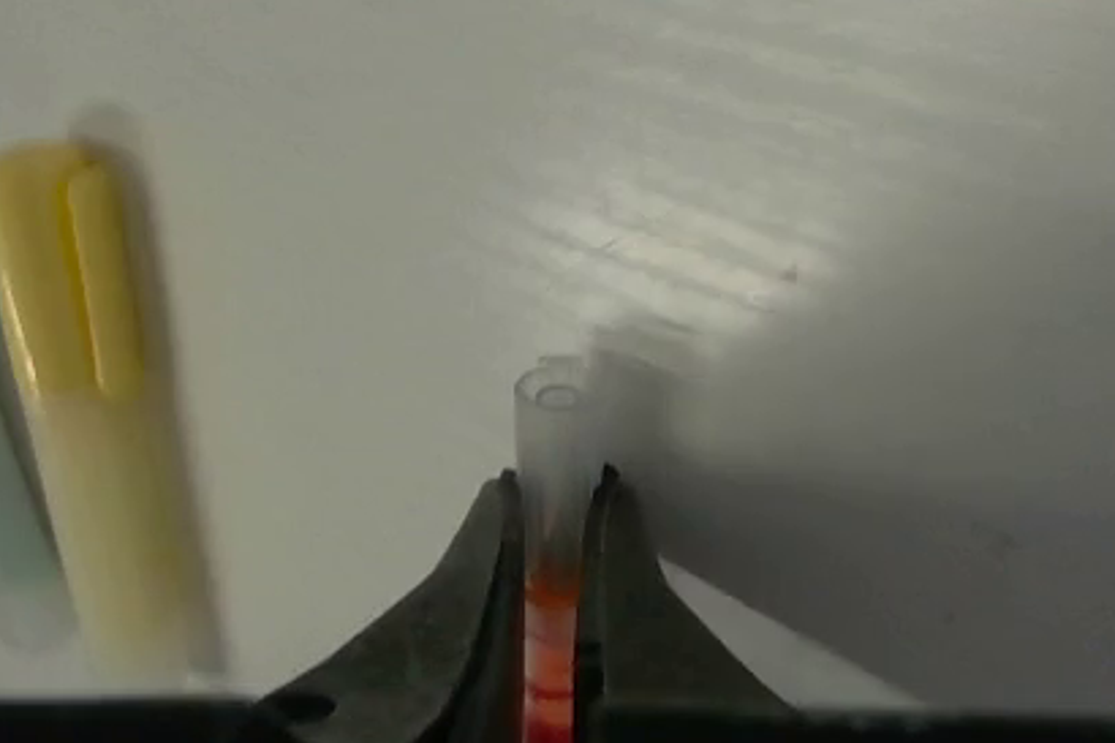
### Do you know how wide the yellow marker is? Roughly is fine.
approx. 24 millimeters

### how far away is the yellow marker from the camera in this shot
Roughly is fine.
approx. 174 millimeters

